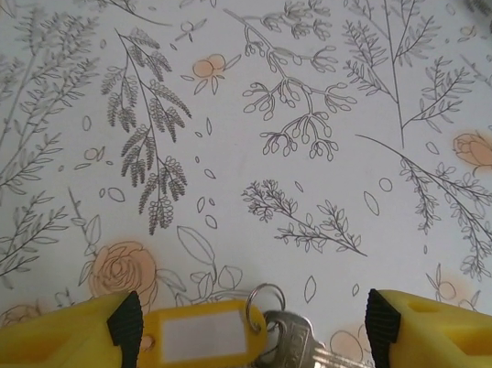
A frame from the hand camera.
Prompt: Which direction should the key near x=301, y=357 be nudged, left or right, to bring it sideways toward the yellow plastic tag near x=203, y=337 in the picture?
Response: Left

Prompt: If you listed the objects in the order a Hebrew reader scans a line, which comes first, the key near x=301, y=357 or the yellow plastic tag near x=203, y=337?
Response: The key

